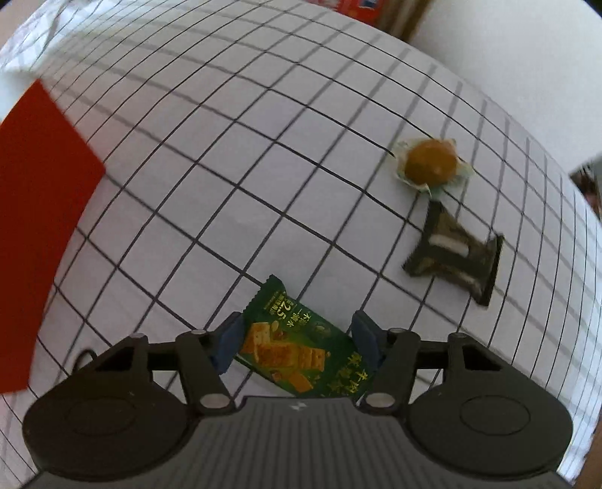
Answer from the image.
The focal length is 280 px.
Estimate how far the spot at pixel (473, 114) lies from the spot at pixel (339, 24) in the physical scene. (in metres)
That's roughly 0.185 m.

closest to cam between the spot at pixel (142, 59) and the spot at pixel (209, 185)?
The spot at pixel (209, 185) sits closer.

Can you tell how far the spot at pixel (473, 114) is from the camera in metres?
Close to 0.236 m.

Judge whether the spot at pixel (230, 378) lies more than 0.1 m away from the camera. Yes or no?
Yes

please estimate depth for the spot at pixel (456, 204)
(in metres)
Approximately 0.201 m.

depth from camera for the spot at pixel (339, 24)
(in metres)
0.250 m, roughly.

